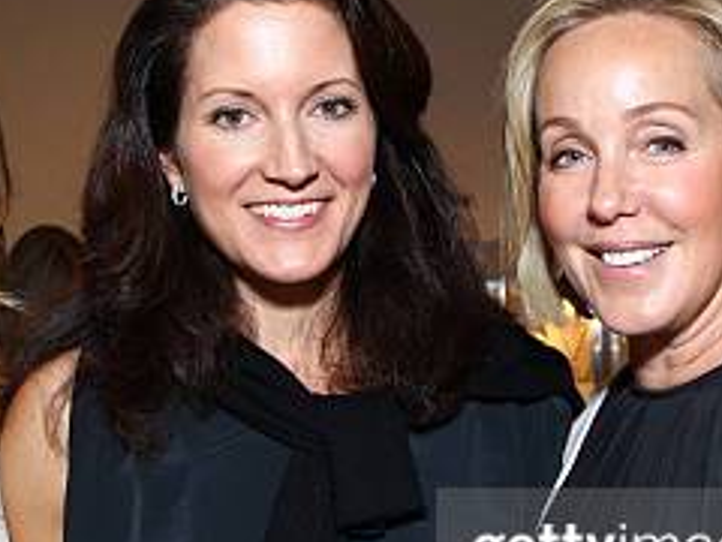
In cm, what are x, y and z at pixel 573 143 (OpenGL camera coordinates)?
(24, 14, -188)

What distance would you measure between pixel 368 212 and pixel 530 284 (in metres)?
0.26

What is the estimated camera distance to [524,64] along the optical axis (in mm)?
1984

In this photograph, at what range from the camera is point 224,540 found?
2003 millimetres

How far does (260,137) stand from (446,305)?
358 mm

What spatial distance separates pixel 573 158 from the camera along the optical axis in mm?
1895

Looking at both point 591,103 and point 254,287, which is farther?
point 254,287

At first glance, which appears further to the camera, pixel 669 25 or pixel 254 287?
pixel 254 287

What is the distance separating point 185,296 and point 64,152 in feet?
18.3

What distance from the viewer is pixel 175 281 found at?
218 cm

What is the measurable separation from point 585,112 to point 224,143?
1.51 feet

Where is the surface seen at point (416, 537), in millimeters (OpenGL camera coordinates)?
(68, -325, -2022)

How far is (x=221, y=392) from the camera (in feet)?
6.82

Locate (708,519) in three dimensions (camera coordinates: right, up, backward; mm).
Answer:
(361, -258, -1738)

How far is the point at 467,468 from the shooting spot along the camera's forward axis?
2.09m

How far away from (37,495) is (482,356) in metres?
0.60

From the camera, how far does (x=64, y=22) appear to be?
7686 mm

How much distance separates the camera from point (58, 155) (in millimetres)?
7608

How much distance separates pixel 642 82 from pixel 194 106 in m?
0.57

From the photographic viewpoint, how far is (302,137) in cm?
203
